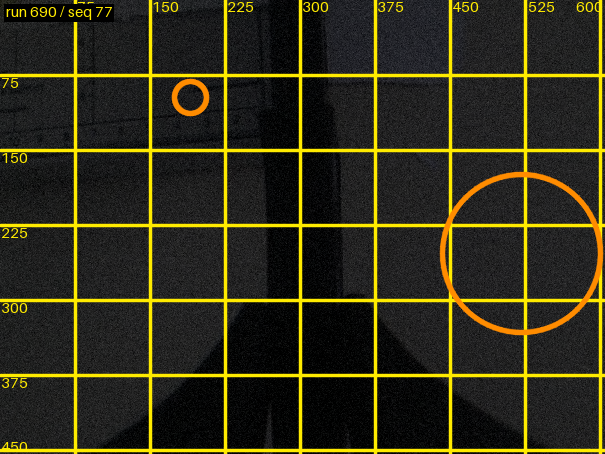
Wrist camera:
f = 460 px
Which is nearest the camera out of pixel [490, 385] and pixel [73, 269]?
Pretty sure it's pixel [490, 385].
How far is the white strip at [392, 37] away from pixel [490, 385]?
I'd say 13.3 centimetres.
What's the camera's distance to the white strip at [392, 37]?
The camera is 18.2 centimetres from the white strip at [392, 37].
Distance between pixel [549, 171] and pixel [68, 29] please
The distance is about 17.7 centimetres.
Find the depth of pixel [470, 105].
Approximately 17.4 centimetres.
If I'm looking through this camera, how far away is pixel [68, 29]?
About 16.4 centimetres from the camera.
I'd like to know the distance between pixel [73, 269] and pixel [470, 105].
Roughly 17.1 centimetres in a straight line.
